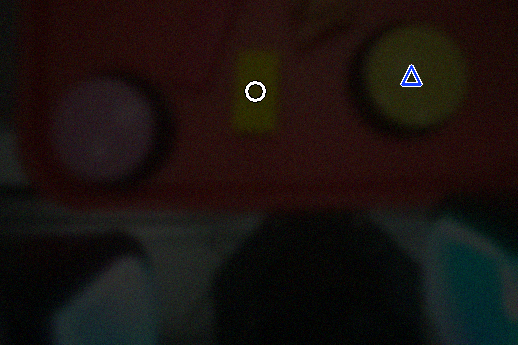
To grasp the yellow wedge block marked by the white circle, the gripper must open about 3.0 cm.
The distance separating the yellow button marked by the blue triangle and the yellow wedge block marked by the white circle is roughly 10.7 cm.
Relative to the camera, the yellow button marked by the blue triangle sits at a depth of 24.6 cm.
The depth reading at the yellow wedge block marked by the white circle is 26.1 cm.
